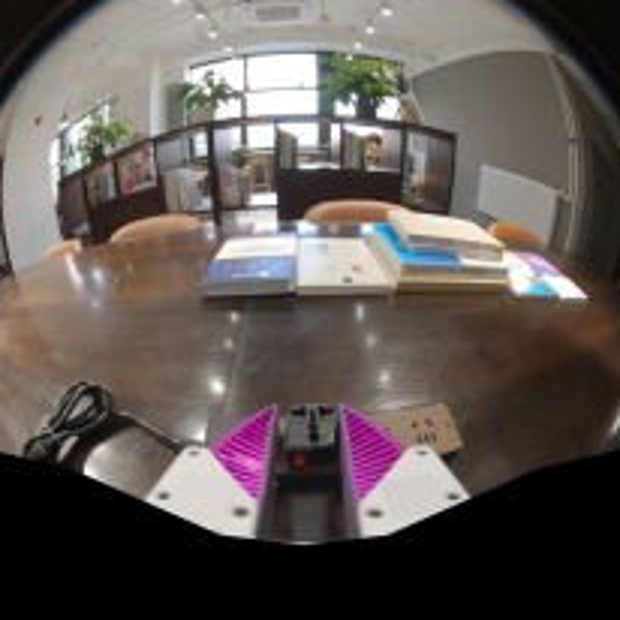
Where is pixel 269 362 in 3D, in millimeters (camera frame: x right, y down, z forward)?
(-48, 62, 305)

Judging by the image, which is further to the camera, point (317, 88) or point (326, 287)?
point (317, 88)

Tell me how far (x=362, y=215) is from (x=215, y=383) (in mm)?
742

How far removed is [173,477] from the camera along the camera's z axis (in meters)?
0.07

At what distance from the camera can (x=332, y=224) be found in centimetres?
75.5

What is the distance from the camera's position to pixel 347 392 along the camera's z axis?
27.0cm

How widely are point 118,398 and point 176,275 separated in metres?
0.32

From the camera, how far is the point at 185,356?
30.9 centimetres

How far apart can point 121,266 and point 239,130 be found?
5743 millimetres

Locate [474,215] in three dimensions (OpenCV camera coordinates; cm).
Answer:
(264.3, -150.6, 341.8)

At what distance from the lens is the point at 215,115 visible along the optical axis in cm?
128.3

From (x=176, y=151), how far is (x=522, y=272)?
213.1cm

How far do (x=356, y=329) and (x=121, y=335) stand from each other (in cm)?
36.0

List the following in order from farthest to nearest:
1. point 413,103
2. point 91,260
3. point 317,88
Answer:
1. point 317,88
2. point 413,103
3. point 91,260

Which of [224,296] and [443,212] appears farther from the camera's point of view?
[443,212]

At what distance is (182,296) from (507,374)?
0.53 metres

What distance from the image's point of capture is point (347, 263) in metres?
0.48

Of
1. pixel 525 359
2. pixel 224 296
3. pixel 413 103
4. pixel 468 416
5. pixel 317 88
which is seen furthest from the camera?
pixel 317 88

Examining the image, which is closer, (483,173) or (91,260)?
(91,260)

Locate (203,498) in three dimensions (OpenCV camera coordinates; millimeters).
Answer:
(-35, 63, 65)

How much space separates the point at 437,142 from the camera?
4.959 ft

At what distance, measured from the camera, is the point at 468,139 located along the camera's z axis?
2.99 m

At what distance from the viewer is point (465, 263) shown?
0.43 m
